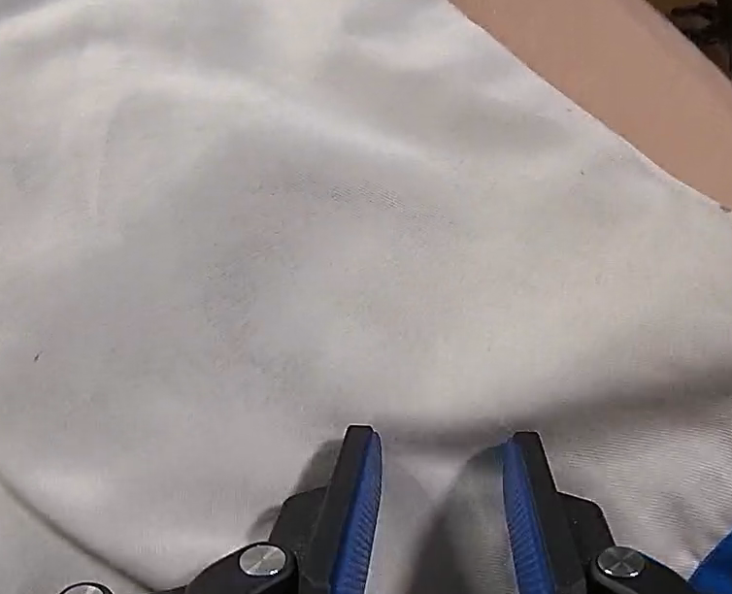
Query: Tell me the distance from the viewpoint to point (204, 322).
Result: around 4.8 inches
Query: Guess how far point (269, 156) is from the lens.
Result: around 5.5 inches
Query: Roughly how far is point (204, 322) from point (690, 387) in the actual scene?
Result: around 4.5 inches
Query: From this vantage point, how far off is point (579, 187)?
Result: around 6.2 inches
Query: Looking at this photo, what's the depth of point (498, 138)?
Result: around 6.3 inches
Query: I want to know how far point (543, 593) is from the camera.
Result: around 2.8 inches
